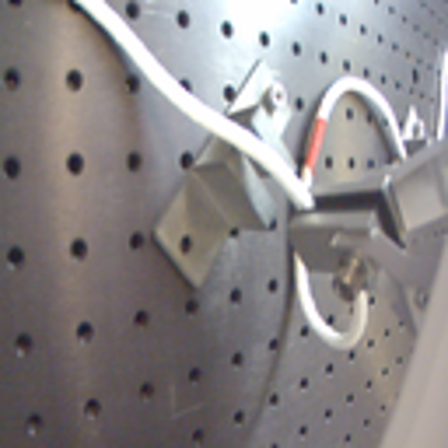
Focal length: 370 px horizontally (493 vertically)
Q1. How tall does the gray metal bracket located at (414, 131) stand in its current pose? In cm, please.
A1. 2.2 cm

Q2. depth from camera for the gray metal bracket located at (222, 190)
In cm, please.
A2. 15.1 cm

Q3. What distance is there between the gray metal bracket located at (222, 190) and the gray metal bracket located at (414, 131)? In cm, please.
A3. 21.5 cm

